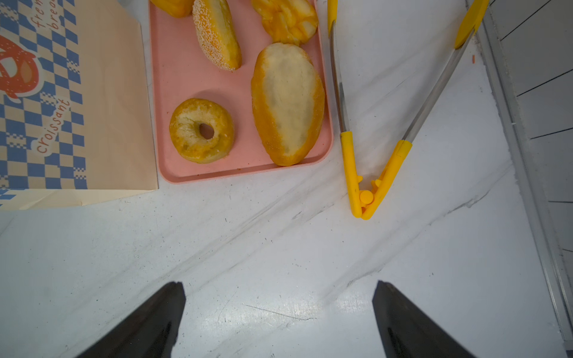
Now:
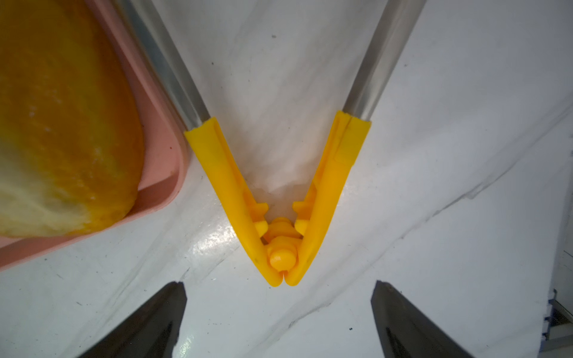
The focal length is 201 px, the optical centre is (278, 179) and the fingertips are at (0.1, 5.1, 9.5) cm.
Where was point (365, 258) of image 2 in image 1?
[406, 234]
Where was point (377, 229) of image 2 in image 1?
[414, 213]
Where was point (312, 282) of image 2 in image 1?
[371, 244]
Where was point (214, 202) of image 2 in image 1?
[330, 174]
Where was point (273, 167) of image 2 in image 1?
[364, 164]
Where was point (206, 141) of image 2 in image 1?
[349, 137]
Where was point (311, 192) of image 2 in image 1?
[382, 175]
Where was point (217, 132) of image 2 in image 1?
[351, 137]
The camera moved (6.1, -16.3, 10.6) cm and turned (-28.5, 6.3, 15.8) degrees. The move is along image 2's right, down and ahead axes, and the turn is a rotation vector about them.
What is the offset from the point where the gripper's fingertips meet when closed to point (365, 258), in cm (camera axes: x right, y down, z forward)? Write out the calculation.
In image 1: (406, 234)
Lens distortion: small
Without the rotation = (406, 234) rotated by (28.5, -6.3, -15.8) degrees = (376, 99)
Disparity in y = 99 - 258 = -159 px
Pixels from centre = 99 - 179 = -80 px
Depth = (focal length · move down - pixels from centre · move ahead) / disparity = (201 · (-16.3) - (-80) · 10.6) / (-159) = (-3276.3 - (-848)) / (-159) = -2428.3 / (-159) = 15.3 cm
Right of the camera ≈ 6.6 cm
Down from the camera ≈ 5.7 cm
From the fingertips = (right, down, depth) - fingertips = (6.6, 5.7, 15.3) - (0.1, 5.1, 9.5) = (6.5, 0.6, 5.8) cm
Would the fingertips close on that exact spot? no
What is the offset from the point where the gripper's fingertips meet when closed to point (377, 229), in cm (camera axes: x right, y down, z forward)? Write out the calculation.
In image 1: (414, 213)
Lens distortion: small
Without the rotation = (414, 213) rotated by (28.5, -6.3, -15.8) degrees = (384, 75)
Disparity in y = 75 - 229 = -154 px
Pixels from centre = 75 - 179 = -104 px
Depth = (focal length · move down - pixels from centre · move ahead) / disparity = (201 · (-16.3) - (-104) · 10.6) / (-154) = (-3276.3 - (-1102.4)) / (-154) = -2173.9 / (-154) = 14.1 cm
Right of the camera ≈ 7.0 cm
Down from the camera ≈ 3.3 cm
From the fingertips = (right, down, depth) - fingertips = (7.0, 3.3, 14.1) - (0.1, 5.1, 9.5) = (6.9, -1.8, 4.6) cm
Would the fingertips close on that exact spot? no
